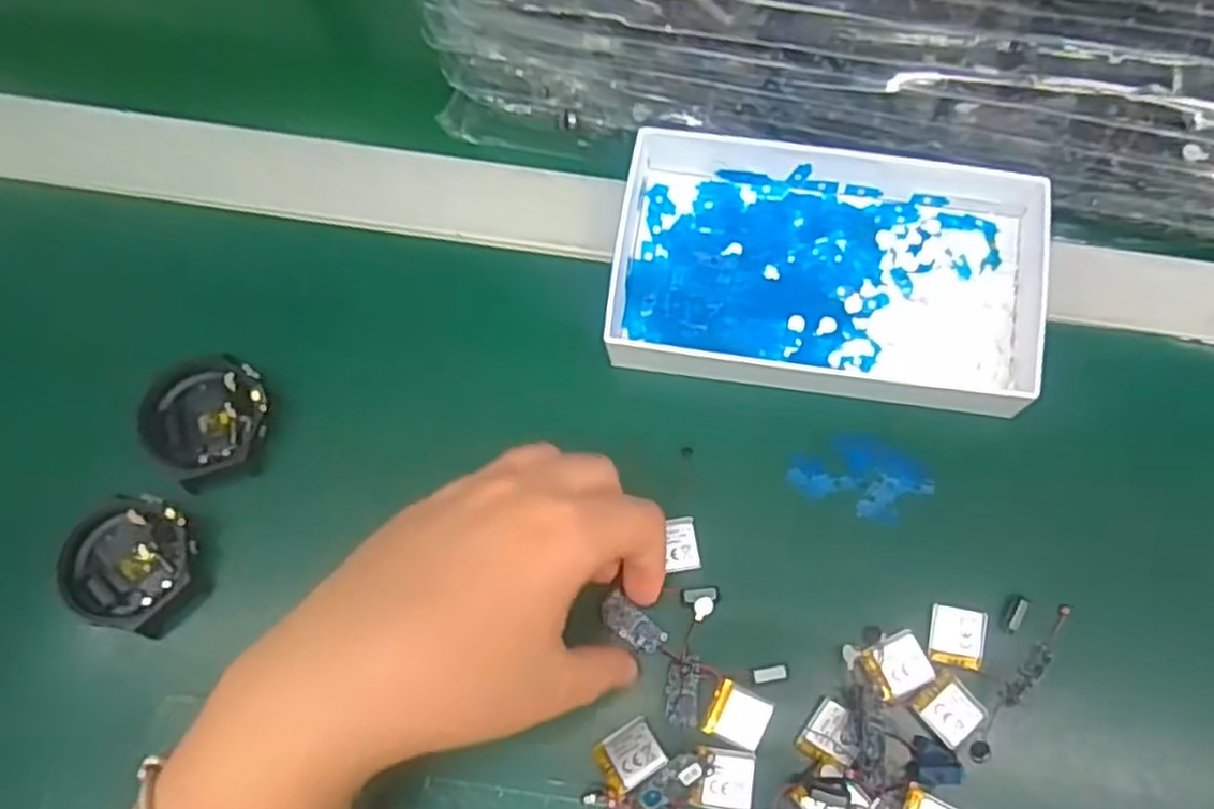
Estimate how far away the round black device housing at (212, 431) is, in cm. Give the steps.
Endpoints: (197, 359), (197, 490)
Actual span ≈ 5.3 cm
Apparent span = 490 − 359 = 131 px
Focal length ≈ 770 px
Distance = focal length × actual span ÷ apparent span = 770 × 5.3 ÷ 131 = 31.2 cm
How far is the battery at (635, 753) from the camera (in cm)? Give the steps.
Endpoints: (605, 784), (662, 748)
Actual span ≈ 2.5 cm
Apparent span = √((662 − 605)² + (784 − 748)²) = 67 px
Distance = focal length × actual span ÷ apparent span = 770 × 2.5 ÷ 67 = 28.7 cm
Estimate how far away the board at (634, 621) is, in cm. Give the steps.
Endpoints: (602, 601), (661, 650)
Actual span ≈ 3.0 cm
Apparent span = √((661 − 602)² + (650 − 601)²) = 77 px
Distance = focal length × actual span ÷ apparent span = 770 × 3.0 ÷ 77 = 30.0 cm
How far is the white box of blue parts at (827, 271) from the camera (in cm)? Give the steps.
Endpoints: (615, 243), (1047, 300)
Actual span ≈ 18.7 cm
Apparent span = √((1047 − 615)² + (300 − 243)²) = 436 px
Distance = focal length × actual span ÷ apparent span = 770 × 18.7 ÷ 436 = 33.0 cm
